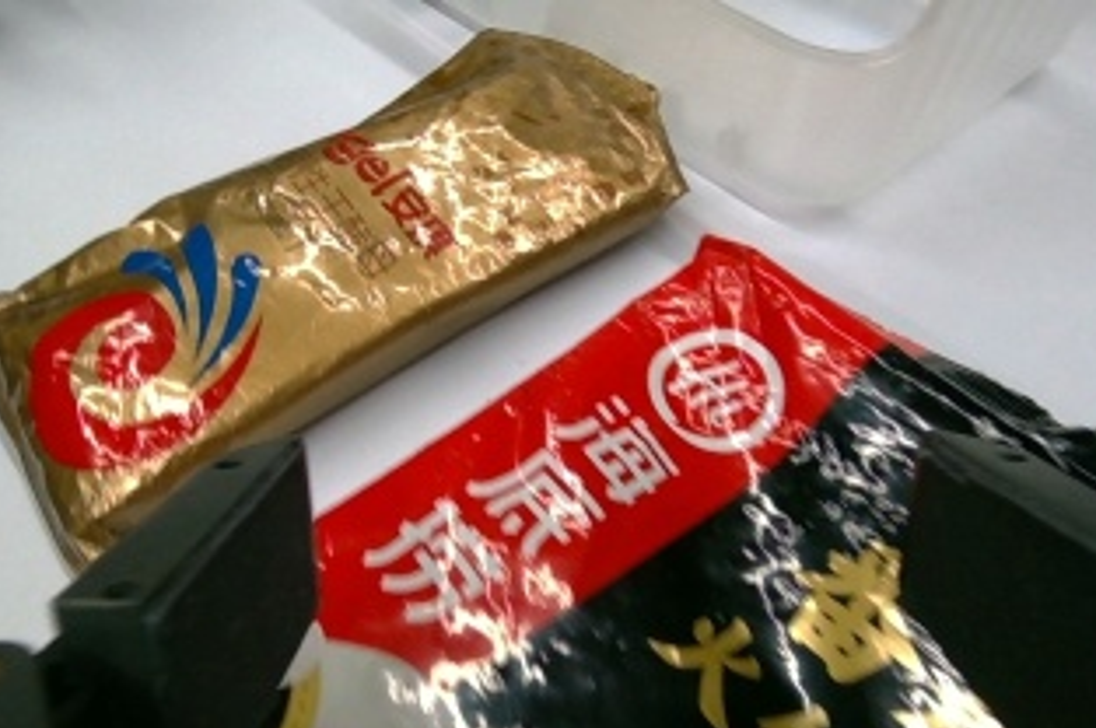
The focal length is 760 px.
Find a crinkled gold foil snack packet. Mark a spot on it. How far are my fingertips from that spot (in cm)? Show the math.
Where the fingertips would meet: at (605, 464), depth ≈ 11.2 cm
Crinkled gold foil snack packet: at (285, 281), depth ≈ 17.2 cm
Ahead = object depth − fingertip depth = 17.2 − 11.2 = 6.0 cm
Right of the fingertips ≈ -6.7 cm
Down from the fingertips ≈ -3.8 cm
Total distance = √(ahead² + right² + down²) = √(6.0² + (-6.7)² + (-3.8)²) = 9.8 cm
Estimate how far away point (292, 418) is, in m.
0.17
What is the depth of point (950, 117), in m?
0.21
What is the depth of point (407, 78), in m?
0.26
